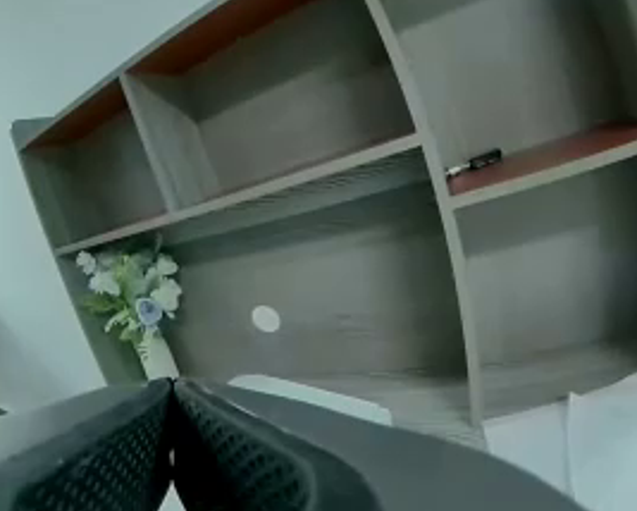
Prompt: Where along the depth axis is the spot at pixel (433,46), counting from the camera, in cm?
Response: Around 41.6 cm.

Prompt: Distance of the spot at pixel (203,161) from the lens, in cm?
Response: 52.1 cm.

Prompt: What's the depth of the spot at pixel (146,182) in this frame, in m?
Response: 0.577 m, roughly.

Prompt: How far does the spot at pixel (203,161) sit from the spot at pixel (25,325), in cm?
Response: That's roughly 90.2 cm.

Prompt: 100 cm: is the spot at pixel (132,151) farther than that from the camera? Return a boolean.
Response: false

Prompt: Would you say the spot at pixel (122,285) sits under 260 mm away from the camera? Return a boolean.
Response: false

